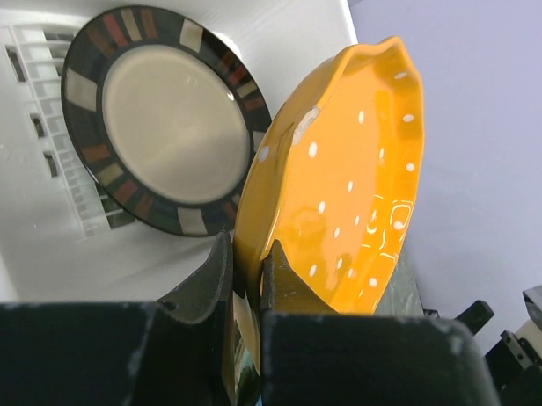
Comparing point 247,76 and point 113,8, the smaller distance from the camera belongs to point 113,8.
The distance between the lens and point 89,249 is 28.6 cm.
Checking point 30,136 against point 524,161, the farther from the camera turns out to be point 524,161.
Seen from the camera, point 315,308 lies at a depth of 7.6 cm.
